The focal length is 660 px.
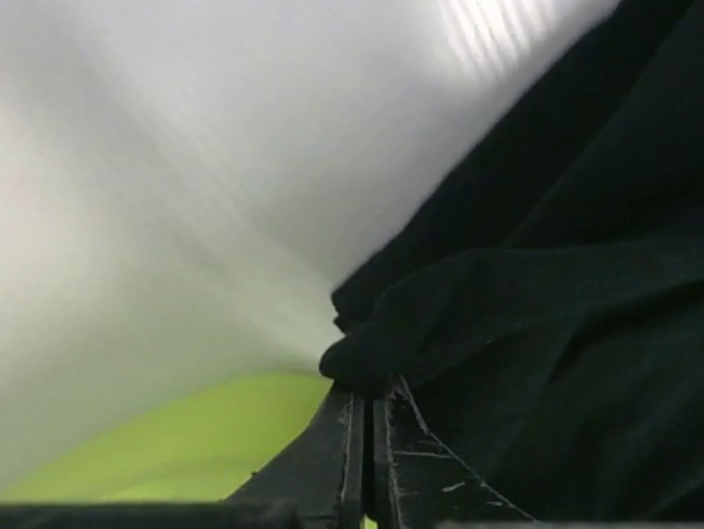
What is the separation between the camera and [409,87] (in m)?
0.186

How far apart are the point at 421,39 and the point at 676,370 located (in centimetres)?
13.9

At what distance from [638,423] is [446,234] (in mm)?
101

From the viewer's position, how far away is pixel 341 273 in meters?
0.215

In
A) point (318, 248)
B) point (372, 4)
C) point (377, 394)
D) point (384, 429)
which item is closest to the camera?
point (384, 429)

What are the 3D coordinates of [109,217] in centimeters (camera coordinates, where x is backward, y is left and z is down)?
(-21.1, 7.6, -1.4)

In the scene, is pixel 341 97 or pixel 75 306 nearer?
pixel 341 97

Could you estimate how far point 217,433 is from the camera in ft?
0.780

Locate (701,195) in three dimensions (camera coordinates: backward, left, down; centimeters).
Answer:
(-18.6, -9.9, -1.9)

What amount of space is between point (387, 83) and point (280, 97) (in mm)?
30

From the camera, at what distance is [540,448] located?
0.776ft

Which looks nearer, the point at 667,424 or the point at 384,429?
the point at 384,429

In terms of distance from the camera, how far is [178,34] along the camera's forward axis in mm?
184

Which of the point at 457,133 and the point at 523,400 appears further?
the point at 523,400

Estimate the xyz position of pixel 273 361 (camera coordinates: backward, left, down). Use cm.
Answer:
(-23.3, 2.7, 3.5)

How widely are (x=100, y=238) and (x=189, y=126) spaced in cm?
4.9

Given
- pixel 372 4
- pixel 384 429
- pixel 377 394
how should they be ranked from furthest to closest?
pixel 372 4 > pixel 377 394 > pixel 384 429

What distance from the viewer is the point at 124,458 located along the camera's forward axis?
0.248m

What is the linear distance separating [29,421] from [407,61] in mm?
194

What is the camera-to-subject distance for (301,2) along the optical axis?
0.584ft

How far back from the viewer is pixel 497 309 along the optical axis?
183 mm

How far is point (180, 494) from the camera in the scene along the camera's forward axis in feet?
0.780

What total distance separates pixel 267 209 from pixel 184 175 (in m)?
0.027
